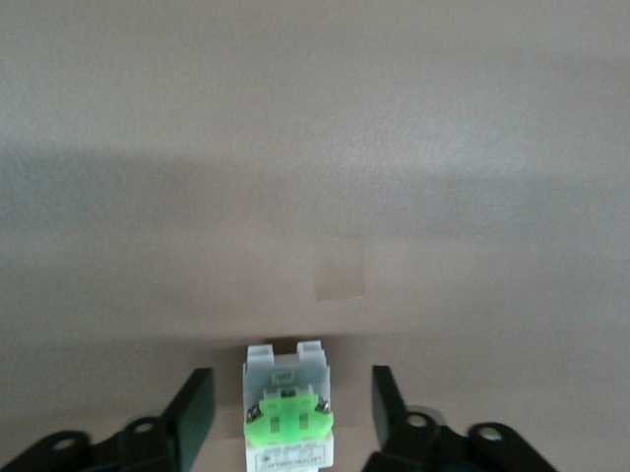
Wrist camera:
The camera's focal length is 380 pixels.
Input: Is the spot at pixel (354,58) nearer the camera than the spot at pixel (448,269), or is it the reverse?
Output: The nearer one is the spot at pixel (354,58).
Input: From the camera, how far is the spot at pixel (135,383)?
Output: Depth: 0.168 metres.
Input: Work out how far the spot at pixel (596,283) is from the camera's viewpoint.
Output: Its depth is about 0.207 metres.
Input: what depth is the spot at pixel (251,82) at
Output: 0.155 metres.
